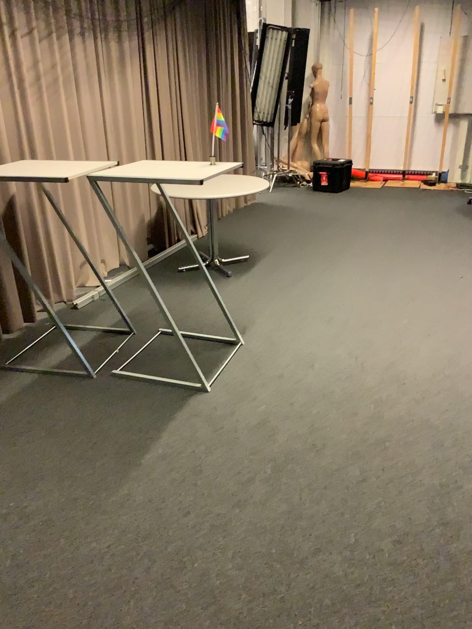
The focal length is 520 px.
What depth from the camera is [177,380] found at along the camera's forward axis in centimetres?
286

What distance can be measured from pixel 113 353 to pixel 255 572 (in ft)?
5.73

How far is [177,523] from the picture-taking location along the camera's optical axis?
1.91 meters

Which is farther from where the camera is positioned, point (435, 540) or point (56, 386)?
point (56, 386)

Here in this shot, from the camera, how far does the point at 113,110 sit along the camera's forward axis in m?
4.17

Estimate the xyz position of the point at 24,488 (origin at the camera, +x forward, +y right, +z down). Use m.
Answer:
(2.09, -0.84, 0.73)

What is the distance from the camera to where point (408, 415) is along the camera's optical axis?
2.51 metres

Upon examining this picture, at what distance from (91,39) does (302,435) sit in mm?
3215

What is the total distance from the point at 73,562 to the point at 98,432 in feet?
2.41

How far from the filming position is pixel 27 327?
3.50 meters

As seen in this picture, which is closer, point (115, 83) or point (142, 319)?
point (142, 319)

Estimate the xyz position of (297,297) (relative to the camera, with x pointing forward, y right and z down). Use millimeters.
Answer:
(3922, 469, -77)

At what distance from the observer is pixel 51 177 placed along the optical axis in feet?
9.67

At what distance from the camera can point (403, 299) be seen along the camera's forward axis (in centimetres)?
386

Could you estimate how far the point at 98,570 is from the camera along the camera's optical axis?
173cm

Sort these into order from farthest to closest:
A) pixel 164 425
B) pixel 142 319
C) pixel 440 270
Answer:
pixel 440 270 > pixel 142 319 > pixel 164 425

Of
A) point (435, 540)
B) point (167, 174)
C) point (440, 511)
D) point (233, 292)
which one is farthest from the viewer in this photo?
point (233, 292)

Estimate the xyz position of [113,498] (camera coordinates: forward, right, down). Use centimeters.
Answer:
(204, -47, 74)

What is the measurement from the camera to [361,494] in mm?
2035

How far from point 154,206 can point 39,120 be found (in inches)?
61.5

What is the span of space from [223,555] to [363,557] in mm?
472

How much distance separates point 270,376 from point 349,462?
2.57 ft

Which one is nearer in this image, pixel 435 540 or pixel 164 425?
pixel 435 540
